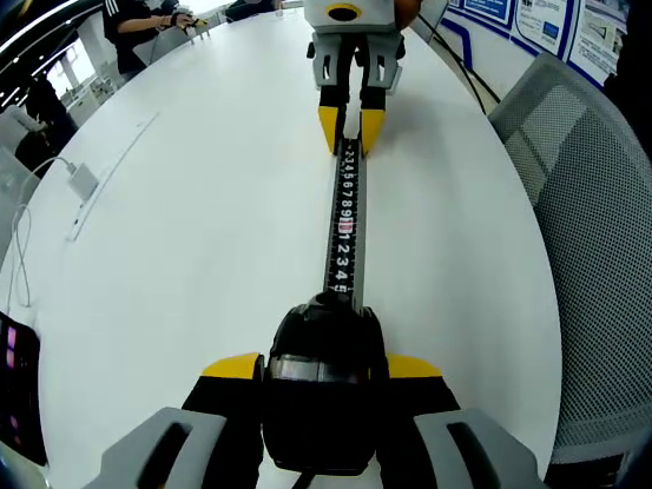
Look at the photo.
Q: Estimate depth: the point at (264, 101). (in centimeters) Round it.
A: Roughly 32 centimeters.
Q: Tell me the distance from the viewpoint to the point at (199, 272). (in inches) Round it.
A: Estimated at 7 inches.
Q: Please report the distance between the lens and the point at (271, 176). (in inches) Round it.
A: That's 9 inches.
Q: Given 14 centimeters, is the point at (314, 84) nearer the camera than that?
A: no
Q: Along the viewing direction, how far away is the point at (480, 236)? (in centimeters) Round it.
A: Close to 19 centimeters.
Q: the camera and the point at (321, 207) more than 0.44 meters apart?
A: no
